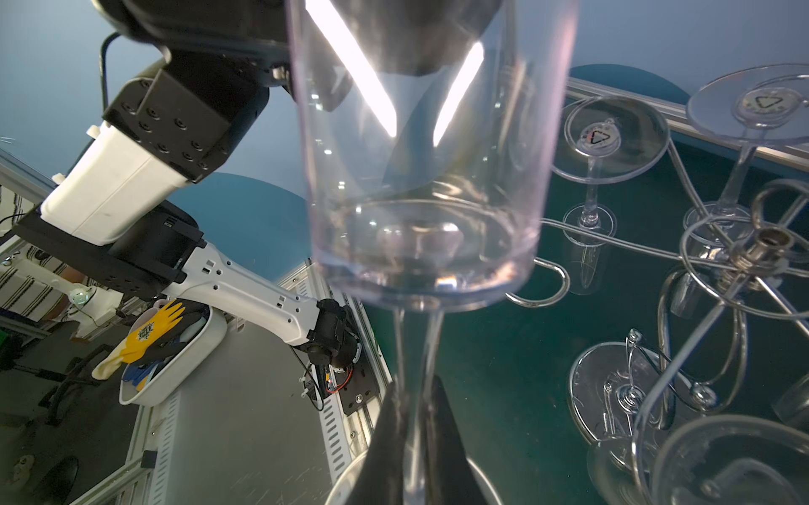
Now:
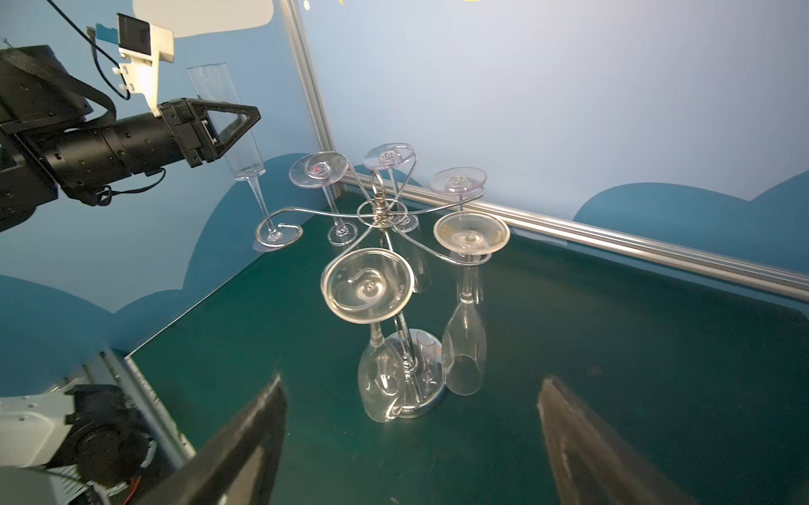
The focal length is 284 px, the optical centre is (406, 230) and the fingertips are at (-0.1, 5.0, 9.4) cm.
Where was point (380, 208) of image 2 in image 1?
[750, 262]
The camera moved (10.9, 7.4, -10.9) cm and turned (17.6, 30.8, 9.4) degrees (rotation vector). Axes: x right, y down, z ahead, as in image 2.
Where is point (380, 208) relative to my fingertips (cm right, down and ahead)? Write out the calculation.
Same point in image 1: (750, 262)
Lens distortion: small
Corrected for the turn = (750, 262) rotated by (-17.6, -30.8, -9.4) degrees = (521, 299)
Shift in x = 521 - 380 = 141 px
Pixels from centre = 521 - 406 = 115 px
Depth = (focal length * move right - pixels from centre * move ahead) / shift = (284 * 10.9 - 115 * (-10.9)) / 141 = (3095.6 - (-1253.5)) / 141 = 4349.1 / 141 = 30.8 cm
Right of the camera = (x - centre x) * depth / focal length = (380 - 406) * 30.8 / 284 = -2.8 cm
Down from the camera = (y - centre y) * depth / focal length = (208 - 230) * 30.8 / 284 = -2.4 cm
Offset = (right, down, depth) - fingertips = (-2.8, -2.4, 30.8) - (-0.1, 5.0, 9.4) = (-2.7, -7.4, 21.4) cm
Between the fingers? no
